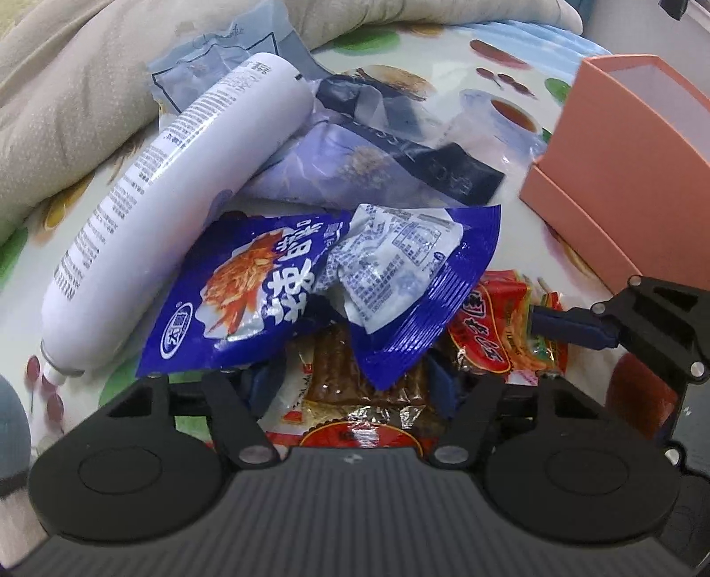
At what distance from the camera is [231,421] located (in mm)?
71

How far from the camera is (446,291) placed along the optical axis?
0.125 metres

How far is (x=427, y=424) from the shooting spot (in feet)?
0.434

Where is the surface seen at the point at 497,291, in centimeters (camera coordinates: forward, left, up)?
(15.9, -7.2, -0.6)

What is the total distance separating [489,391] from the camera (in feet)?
0.283

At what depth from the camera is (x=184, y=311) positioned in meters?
0.134

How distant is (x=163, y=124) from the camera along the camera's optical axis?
214 mm

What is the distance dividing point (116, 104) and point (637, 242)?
15.86 inches

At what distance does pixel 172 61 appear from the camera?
19.3cm

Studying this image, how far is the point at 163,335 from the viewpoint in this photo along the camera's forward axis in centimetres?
13.0

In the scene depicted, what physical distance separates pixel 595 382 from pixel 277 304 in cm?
17.9

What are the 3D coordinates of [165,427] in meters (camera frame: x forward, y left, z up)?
(0.061, 0.043, -0.034)

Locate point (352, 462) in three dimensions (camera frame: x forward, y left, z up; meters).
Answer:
(0.060, 0.001, -0.037)

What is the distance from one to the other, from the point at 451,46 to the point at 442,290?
396 mm

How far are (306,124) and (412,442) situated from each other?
6.69 inches

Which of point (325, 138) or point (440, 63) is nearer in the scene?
point (325, 138)

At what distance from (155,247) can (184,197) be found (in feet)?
0.090

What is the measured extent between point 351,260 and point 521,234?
0.132m

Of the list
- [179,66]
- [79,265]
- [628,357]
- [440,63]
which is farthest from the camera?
[440,63]

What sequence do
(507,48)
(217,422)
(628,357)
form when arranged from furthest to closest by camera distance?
(507,48)
(628,357)
(217,422)

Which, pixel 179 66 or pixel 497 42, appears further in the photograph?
pixel 497 42

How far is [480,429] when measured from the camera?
0.223 feet
